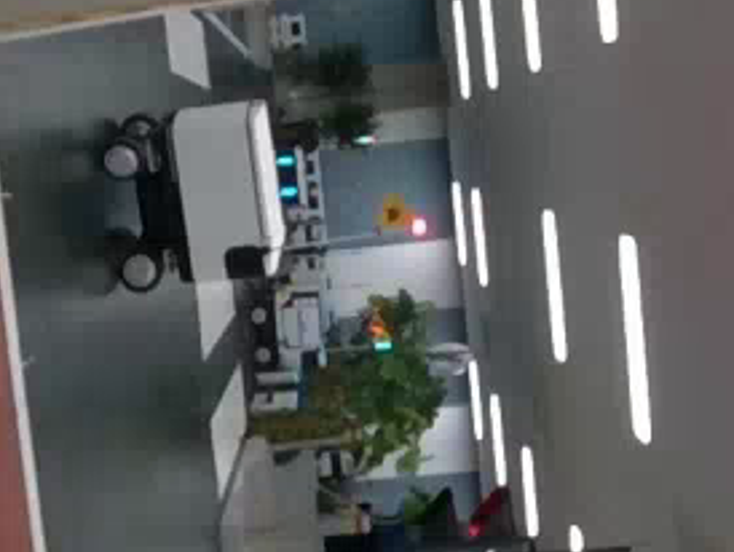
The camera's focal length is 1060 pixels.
[request] What's the distance from my viewpoint to the surface at (84, 365)?
[a] 0.60m
[b] 2.07m
[c] 1.12m
[d] 3.83m
[reply] d
[request] Need the closer of the surface at (103, 408) and the surface at (700, 62) to the camera.
[a] the surface at (103, 408)
[b] the surface at (700, 62)
[reply] a
[request] Tell me the distance from the viewpoint to the surface at (145, 41).
[a] 18.96m
[b] 34.45m
[c] 5.75m
[d] 10.44m
[reply] c
[request] What's the camera depth reading for the surface at (293, 338)?
[a] 85.84m
[b] 19.48m
[c] 9.28m
[d] 40.89m
[reply] c
